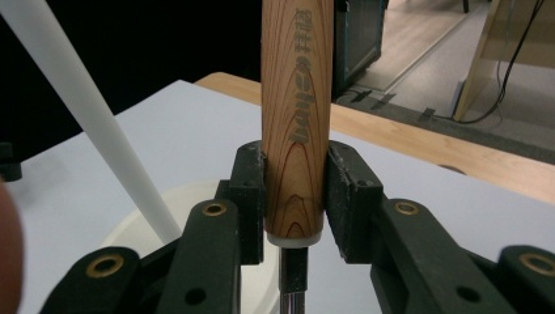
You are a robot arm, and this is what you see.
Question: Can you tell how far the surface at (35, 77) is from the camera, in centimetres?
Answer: Depth: 96.3 cm.

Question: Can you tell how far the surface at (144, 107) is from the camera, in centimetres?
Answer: Depth: 56.0 cm.

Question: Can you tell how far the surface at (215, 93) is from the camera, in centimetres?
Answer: Depth: 55.8 cm.

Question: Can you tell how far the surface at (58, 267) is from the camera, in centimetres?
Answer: Depth: 30.7 cm.

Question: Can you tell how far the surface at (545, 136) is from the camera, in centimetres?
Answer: Depth: 127.9 cm.

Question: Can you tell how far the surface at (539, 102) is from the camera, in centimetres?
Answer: Depth: 145.7 cm.

